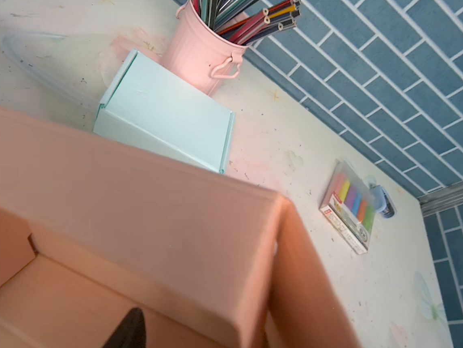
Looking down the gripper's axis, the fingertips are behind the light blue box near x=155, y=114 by 24.2 cm.
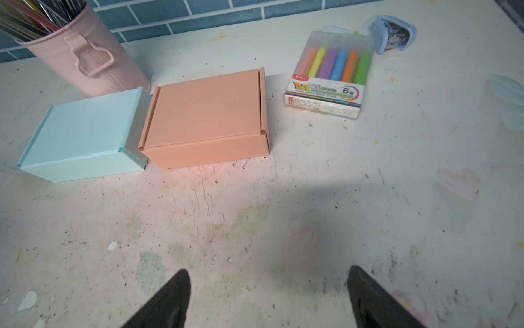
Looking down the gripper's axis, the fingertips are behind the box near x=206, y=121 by 16.6 cm.
